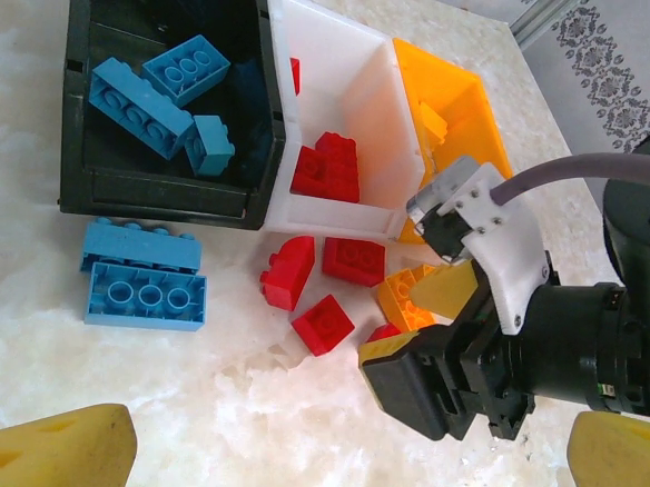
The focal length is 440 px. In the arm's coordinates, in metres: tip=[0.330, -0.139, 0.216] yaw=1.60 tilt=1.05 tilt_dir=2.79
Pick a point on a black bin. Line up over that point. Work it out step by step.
Black bin: pixel (78, 167)
Where the gripper would land: (154, 469)
Gap right in the picture ≈ -0.080 m
Gap up in the picture ≈ 0.141 m
Picture right, in the arm's axes = (cos(yaw), sin(yaw)) = (cos(1.60), sin(1.60)) = (-0.029, 1.000)
Picture up, in the arm's axes = (-sin(yaw), cos(yaw)) = (-1.000, -0.029)
Move = gap right × picture right + gap up × picture up = -0.080 × (-0.029, 1.000) + 0.141 × (-1.000, -0.029) = (-0.139, -0.084) m
New position = tip + move = (0.330, -0.139) + (-0.139, -0.084) = (0.191, -0.223) m
Length of the move = √((-0.139)² + (-0.084)²) = 0.162 m
Already lined up (within 0.02 m)? 0.162 ≥ 0.02, so no
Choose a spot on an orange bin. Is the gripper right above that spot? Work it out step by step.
Orange bin: pixel (445, 100)
Where the gripper would land: (154, 469)
Gap right in the picture ≈ 0.207 m
Gap up in the picture ≈ 0.365 m
Picture right, in the arm's axes = (cos(yaw), sin(yaw)) = (cos(1.60), sin(1.60)) = (-0.029, 1.000)
Picture up, in the arm's axes = (-sin(yaw), cos(yaw)) = (-1.000, -0.029)
Move = gap right × picture right + gap up × picture up = 0.207 × (-0.029, 1.000) + 0.365 × (-1.000, -0.029) = (-0.371, 0.196) m
New position = tip + move = (0.330, -0.139) + (-0.371, 0.196) = (-0.041, 0.057) m
Length of the move = √((-0.371)² + 0.196²) = 0.420 m
Lined up (within 0.02 m)? 0.420 ≥ 0.02, so no
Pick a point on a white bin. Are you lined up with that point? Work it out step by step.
White bin: pixel (334, 67)
Where the gripper would land: (154, 469)
Gap right in the picture ≈ 0.077 m
Gap up in the picture ≈ 0.340 m
Picture right, in the arm's axes = (cos(yaw), sin(yaw)) = (cos(1.60), sin(1.60)) = (-0.029, 1.000)
Picture up, in the arm's axes = (-sin(yaw), cos(yaw)) = (-1.000, -0.029)
Move = gap right × picture right + gap up × picture up = 0.077 × (-0.029, 1.000) + 0.340 × (-1.000, -0.029) = (-0.342, 0.067) m
New position = tip + move = (0.330, -0.139) + (-0.342, 0.067) = (-0.012, -0.072) m
Length of the move = √((-0.342)² + 0.067²) = 0.349 m
Lined up (within 0.02 m)? 0.349 ≥ 0.02, so no
